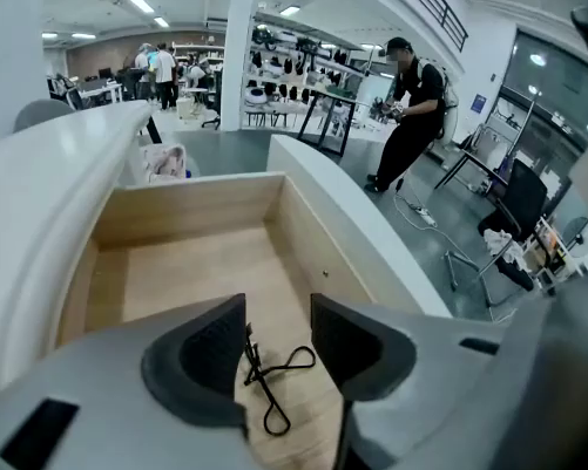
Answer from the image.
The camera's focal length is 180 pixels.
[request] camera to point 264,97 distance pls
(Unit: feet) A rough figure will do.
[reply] 6ft.
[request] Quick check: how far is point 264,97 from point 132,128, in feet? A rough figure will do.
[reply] 8ft.
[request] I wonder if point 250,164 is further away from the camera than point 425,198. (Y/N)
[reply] N.
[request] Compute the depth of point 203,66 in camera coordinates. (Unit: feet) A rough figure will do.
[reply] 8ft.
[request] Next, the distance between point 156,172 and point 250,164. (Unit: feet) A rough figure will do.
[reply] 4ft.
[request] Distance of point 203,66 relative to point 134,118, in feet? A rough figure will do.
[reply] 15ft.
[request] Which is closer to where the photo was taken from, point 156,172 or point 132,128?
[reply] Point 132,128.
